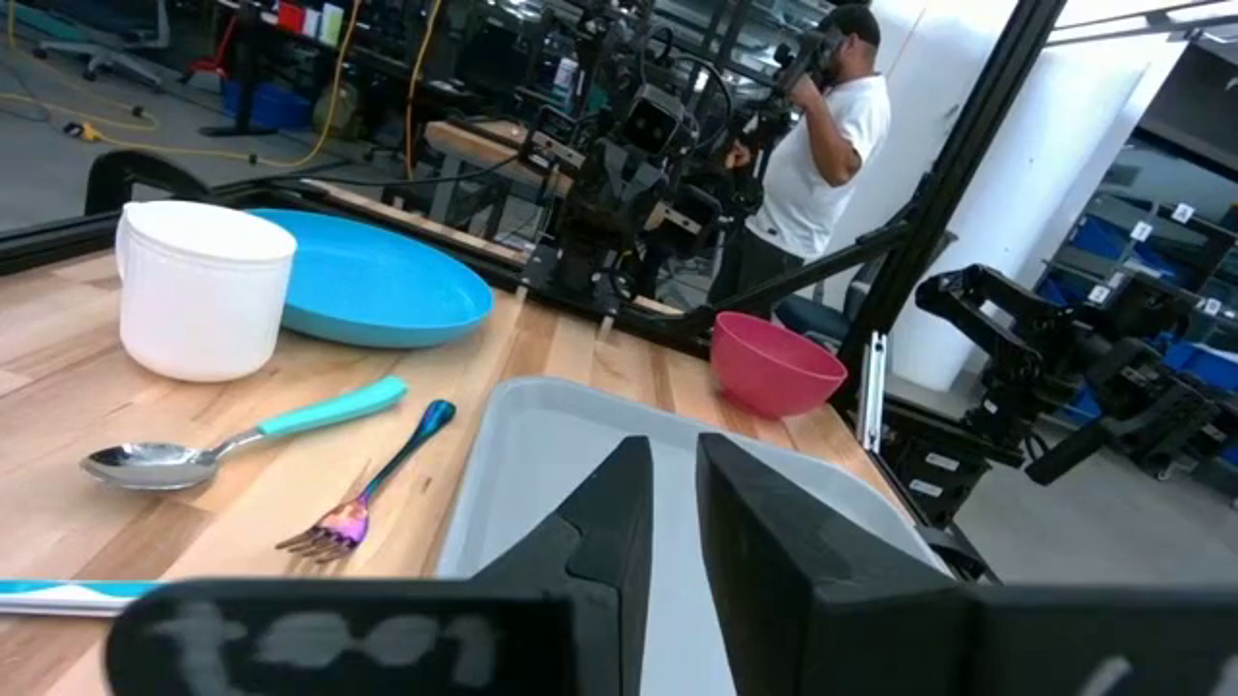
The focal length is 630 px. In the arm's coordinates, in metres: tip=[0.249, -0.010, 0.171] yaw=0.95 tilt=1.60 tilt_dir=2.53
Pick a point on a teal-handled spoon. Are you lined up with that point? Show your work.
Teal-handled spoon: at (140, 464)
Going straight down, the gripper lands: below the picture
Gap right in the picture ~ -0.188 m
Gap up in the picture ~ 0.157 m
Picture right, in the arm's axes = (cos(yaw), sin(yaw)) = (cos(0.95), sin(0.95)) = (0.582, 0.813)
Picture up, in the arm's axes = (-sin(yaw), cos(yaw)) = (-0.813, 0.582)
Move = gap right * picture right + gap up * picture up = -0.188 * (0.582, 0.813) + 0.157 * (-0.813, 0.582) = (-0.237, -0.061) m
Goal = tip + move = (0.249, -0.010) + (-0.237, -0.061) = (0.012, -0.071) m
Length of the move = sqrt((-0.237)**2 + (-0.061)**2) = 0.245 m
Lined up (within 0.02 m)? 0.245 >= 0.02, so no
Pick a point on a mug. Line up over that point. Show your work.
Mug: at (204, 254)
Going straight down, the gripper lands: below the picture
Gap right in the picture ~ -0.229 m
Gap up in the picture ~ 0.248 m
Picture right, in the arm's axes = (cos(yaw), sin(yaw)) = (cos(0.95), sin(0.95)) = (0.582, 0.813)
Picture up, in the arm's axes = (-sin(yaw), cos(yaw)) = (-0.813, 0.582)
Move = gap right * picture right + gap up * picture up = -0.229 * (0.582, 0.813) + 0.248 * (-0.813, 0.582) = (-0.335, -0.042) m
Goal = tip + move = (0.249, -0.010) + (-0.335, -0.042) = (-0.086, -0.052) m
Length of the move = sqrt((-0.335)**2 + (-0.042)**2) = 0.338 m
Lined up before the move (within 0.02 m)? 0.338 >= 0.02, so no
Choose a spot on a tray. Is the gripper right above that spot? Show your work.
Tray: at (556, 424)
Going straight down, the gripper lands: below the picture
Gap right in the picture ~ -0.006 m
Gap up in the picture ~ 0.352 m
Picture right, in the arm's axes = (cos(yaw), sin(yaw)) = (cos(0.95), sin(0.95)) = (0.582, 0.813)
Picture up, in the arm's axes = (-sin(yaw), cos(yaw)) = (-0.813, 0.582)
Move = gap right * picture right + gap up * picture up = -0.006 * (0.582, 0.813) + 0.352 * (-0.813, 0.582) = (-0.290, 0.200) m
Goal = tip + move = (0.249, -0.010) + (-0.290, 0.200) = (-0.041, 0.190) m
Length of the move = sqrt((-0.290)**2 + 0.200**2) = 0.352 m
Lined up (within 0.02 m)? 0.352 >= 0.02, so no
